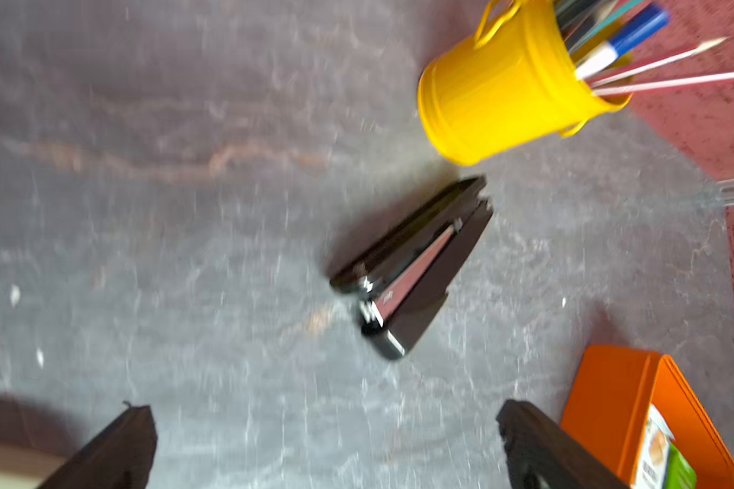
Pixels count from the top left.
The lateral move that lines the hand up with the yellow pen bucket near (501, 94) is 4.6 in right.
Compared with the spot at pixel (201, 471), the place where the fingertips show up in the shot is higher.
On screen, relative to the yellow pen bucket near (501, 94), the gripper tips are lower.
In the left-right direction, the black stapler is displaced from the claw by 1.8 in right.
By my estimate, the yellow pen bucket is 9.8 in from the camera.
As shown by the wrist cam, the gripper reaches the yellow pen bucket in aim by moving up.
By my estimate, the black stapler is 9.6 in from the camera.
